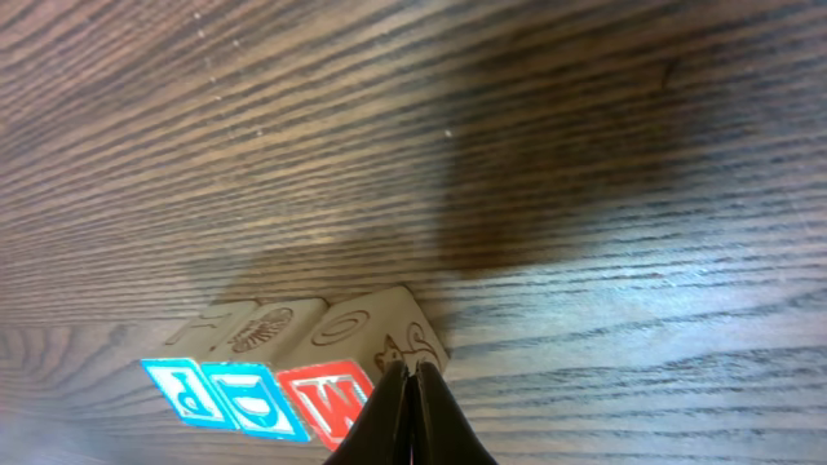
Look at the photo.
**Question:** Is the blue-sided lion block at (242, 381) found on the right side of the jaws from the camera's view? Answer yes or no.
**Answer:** No.

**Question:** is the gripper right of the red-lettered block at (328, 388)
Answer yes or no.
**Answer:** Yes.

